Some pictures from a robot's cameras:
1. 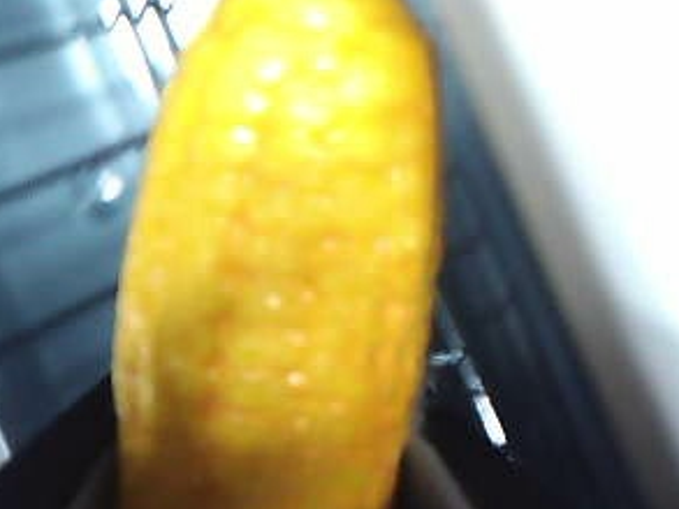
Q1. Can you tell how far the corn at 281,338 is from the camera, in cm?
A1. The corn at 281,338 lies at roughly 9.7 cm from the camera.

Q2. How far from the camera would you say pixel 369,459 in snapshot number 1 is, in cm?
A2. Pixel 369,459 in snapshot number 1 lies at roughly 10.3 cm from the camera.

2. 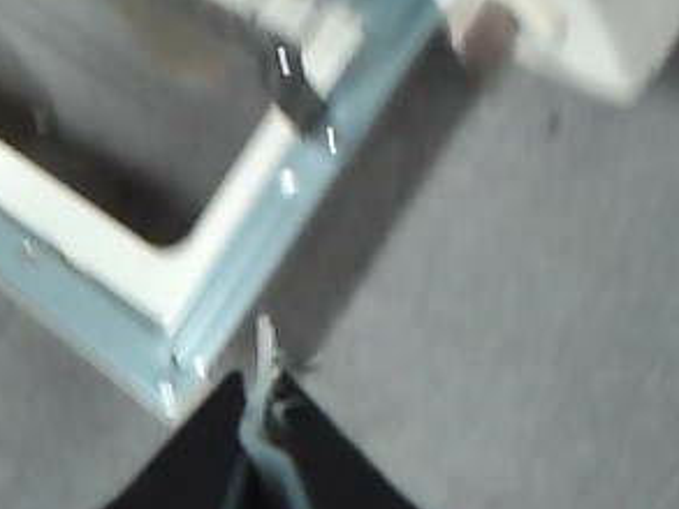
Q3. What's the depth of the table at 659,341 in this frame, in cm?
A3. The table at 659,341 appears at a camera distance of 32.5 cm.

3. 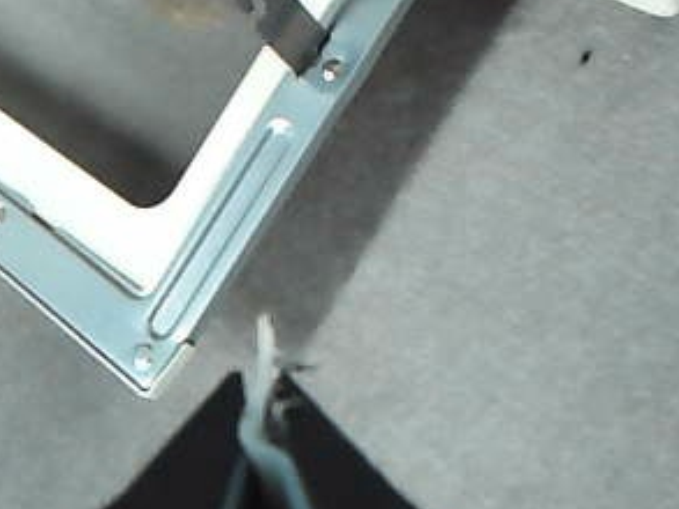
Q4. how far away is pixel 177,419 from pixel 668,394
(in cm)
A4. Measured point to point, pixel 668,394 and pixel 177,419 are 15.1 cm apart.

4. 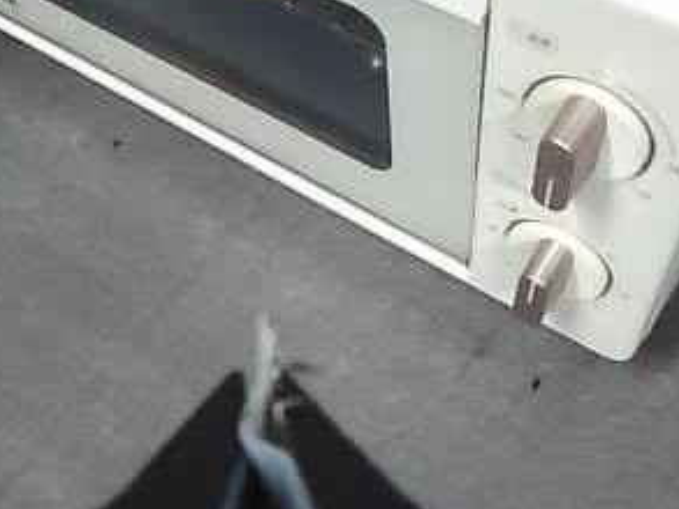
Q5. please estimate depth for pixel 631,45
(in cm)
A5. Measured from the camera, pixel 631,45 is 25.0 cm away.

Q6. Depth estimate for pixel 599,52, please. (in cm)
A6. The depth of pixel 599,52 is 25.8 cm.

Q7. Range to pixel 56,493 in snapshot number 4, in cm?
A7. From where the picture was taken, pixel 56,493 in snapshot number 4 is about 39.9 cm away.

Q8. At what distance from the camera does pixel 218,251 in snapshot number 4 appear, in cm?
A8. Relative to the camera, pixel 218,251 in snapshot number 4 sits at a depth of 44.7 cm.

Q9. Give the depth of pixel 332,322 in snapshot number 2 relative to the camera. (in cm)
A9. The scene depth at pixel 332,322 in snapshot number 2 is 36.3 cm.

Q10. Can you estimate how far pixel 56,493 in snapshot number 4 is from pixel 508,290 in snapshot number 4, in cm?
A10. The actual distance between pixel 508,290 in snapshot number 4 and pixel 56,493 in snapshot number 4 is close to 18.7 cm.

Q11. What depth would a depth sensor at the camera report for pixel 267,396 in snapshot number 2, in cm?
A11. Pixel 267,396 in snapshot number 2 sits 11.9 cm from the camera.

